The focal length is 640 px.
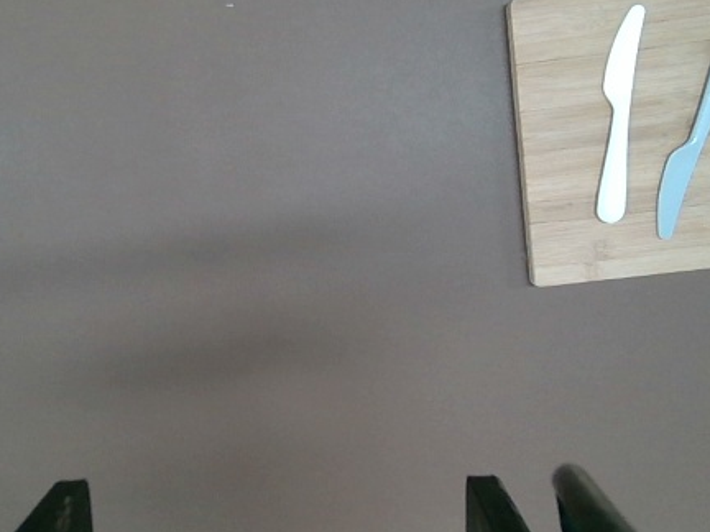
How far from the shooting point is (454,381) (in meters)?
0.580

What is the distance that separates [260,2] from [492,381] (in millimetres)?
387

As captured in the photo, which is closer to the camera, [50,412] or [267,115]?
[267,115]

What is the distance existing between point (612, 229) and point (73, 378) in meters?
0.500

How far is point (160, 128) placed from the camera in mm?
546

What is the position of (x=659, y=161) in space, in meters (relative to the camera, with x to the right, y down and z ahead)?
(0.250, -0.086, 0.533)

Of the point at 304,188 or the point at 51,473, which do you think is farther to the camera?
the point at 51,473

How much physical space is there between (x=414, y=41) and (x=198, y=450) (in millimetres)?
417

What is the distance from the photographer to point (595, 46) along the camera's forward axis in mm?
518

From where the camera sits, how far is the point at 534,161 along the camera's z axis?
53.4cm

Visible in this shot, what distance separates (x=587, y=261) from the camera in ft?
1.796

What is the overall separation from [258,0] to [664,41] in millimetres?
332

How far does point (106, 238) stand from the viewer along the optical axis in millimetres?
562

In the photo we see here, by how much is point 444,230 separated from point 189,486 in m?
0.339

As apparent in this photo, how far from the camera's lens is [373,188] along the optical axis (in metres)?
0.553

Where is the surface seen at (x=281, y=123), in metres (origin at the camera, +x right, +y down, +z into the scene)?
(-0.063, -0.123, 0.544)

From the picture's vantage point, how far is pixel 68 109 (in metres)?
0.543

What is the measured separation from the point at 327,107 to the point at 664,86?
274 mm

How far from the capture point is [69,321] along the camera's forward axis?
575 mm

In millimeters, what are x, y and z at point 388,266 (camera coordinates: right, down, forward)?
(29, 1, 564)
